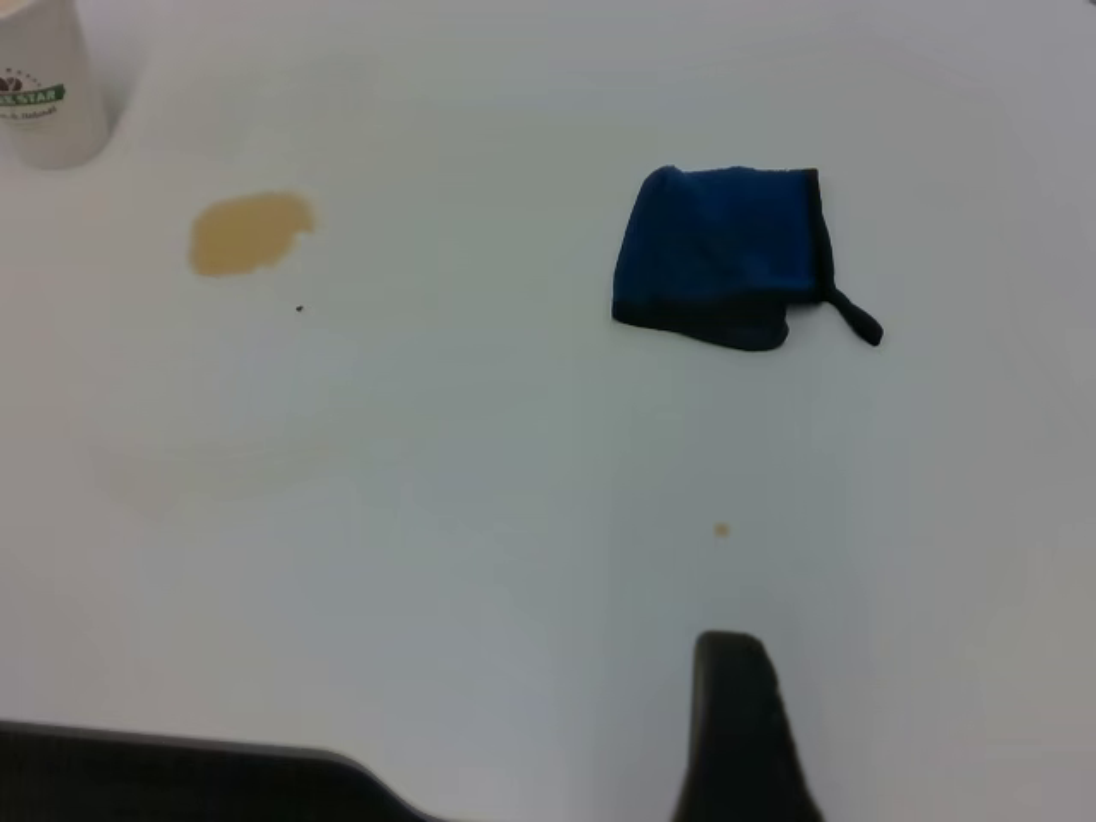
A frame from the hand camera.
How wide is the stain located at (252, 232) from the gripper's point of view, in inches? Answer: 2.9 in
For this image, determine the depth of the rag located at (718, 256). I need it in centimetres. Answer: 59.9 cm
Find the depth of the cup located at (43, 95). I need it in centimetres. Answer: 60.2 cm
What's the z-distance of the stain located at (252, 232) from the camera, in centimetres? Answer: 62.3 cm
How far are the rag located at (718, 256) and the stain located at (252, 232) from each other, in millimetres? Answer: 275 mm
